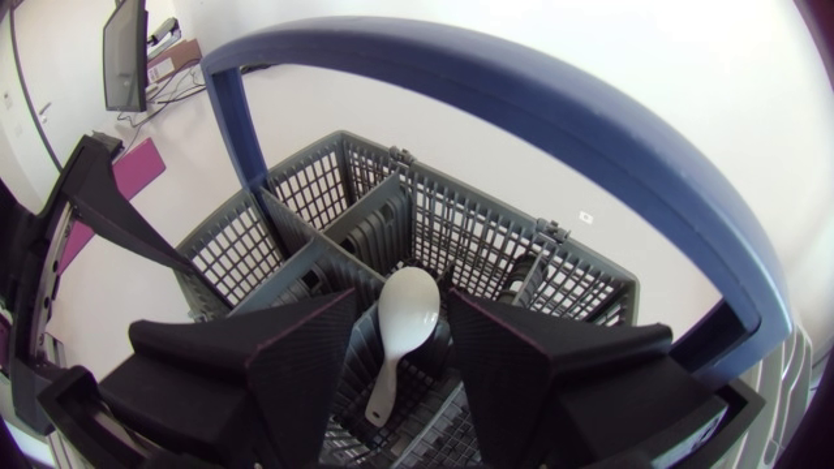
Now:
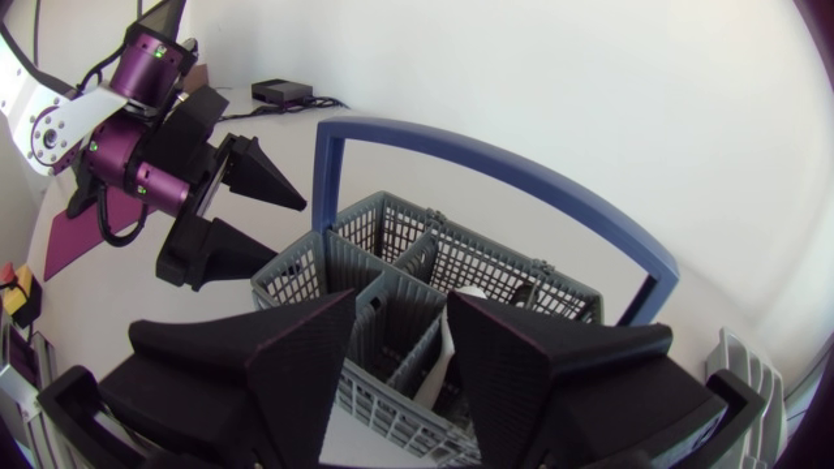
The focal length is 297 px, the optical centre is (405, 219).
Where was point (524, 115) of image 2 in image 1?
[519, 30]
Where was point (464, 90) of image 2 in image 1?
[450, 12]
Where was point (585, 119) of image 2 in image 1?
[588, 29]
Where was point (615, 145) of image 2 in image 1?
[626, 57]
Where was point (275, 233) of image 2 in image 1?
hidden
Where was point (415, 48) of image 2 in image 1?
out of view
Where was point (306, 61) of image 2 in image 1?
[288, 14]
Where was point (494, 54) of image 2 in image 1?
out of view
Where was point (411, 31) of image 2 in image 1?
out of view
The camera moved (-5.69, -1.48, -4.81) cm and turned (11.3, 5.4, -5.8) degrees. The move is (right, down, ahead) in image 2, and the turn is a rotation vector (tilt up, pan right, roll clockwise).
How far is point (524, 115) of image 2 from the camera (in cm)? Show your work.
In image 1: (519, 30)
Lens distortion: too large to triangulate
Estimated depth: about 57.3 cm
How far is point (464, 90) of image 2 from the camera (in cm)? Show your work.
In image 1: (450, 12)
Lens distortion: too large to triangulate
Estimated depth: about 63.1 cm
